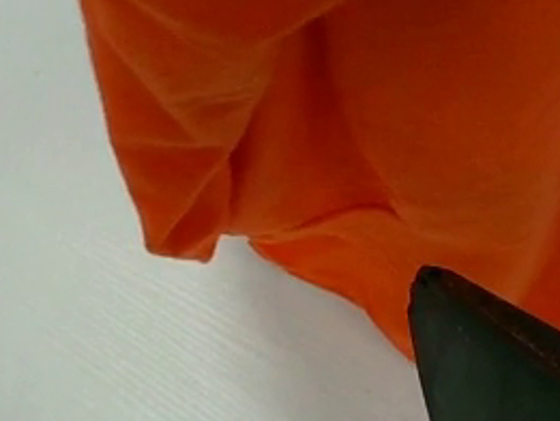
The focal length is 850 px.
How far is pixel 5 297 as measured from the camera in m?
0.389

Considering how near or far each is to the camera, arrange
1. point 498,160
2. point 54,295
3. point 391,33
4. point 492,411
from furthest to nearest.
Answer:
point 54,295 > point 498,160 > point 391,33 > point 492,411

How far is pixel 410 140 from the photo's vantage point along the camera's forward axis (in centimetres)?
17.2

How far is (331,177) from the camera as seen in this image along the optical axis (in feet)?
0.720

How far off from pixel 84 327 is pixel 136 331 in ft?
0.081

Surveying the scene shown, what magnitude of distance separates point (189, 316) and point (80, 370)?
5.6 centimetres

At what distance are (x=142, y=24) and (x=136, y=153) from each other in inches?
1.78

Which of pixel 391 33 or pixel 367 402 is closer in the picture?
pixel 391 33

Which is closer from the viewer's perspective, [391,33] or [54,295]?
[391,33]

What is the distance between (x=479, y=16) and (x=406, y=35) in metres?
0.013

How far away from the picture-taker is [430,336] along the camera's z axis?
13.9 centimetres

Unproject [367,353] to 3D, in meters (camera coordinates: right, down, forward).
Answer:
(0.035, 0.058, 0.357)

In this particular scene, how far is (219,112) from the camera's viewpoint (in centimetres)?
13.4

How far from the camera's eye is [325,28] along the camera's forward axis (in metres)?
0.154

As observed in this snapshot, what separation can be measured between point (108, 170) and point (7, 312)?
81mm

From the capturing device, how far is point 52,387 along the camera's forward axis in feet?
1.232

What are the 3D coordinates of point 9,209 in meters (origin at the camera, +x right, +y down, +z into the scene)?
(-0.131, 0.000, 0.398)

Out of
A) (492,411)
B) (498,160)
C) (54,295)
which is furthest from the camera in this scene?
(54,295)

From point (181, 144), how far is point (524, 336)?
0.218ft

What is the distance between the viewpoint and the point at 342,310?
1.189 ft

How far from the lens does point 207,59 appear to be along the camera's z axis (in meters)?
0.115

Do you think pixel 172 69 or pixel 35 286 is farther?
pixel 35 286

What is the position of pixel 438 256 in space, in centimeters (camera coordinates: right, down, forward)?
(4.4, 1.3, 24.4)
